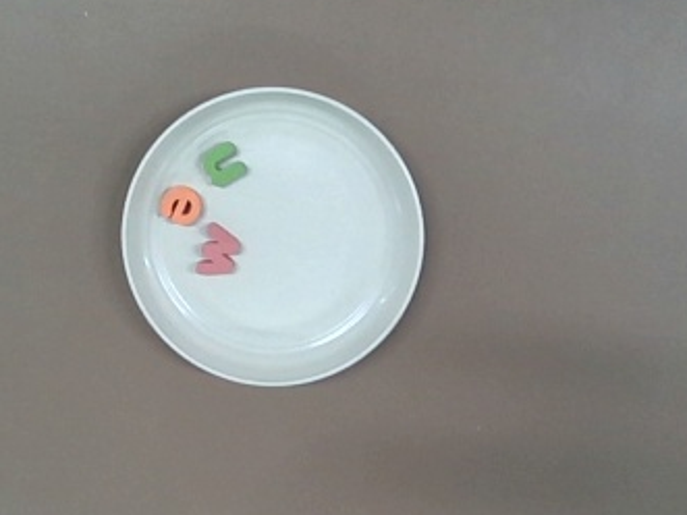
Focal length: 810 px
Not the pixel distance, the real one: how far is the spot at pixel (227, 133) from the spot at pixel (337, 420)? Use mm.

~218 millimetres

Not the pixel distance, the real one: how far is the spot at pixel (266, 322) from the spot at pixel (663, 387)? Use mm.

~296 millimetres

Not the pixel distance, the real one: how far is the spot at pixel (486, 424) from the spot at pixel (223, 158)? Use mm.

~270 millimetres

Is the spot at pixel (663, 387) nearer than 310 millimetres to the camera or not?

no

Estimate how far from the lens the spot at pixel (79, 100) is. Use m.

About 0.530 metres.

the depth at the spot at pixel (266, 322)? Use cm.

56.3 centimetres, roughly.

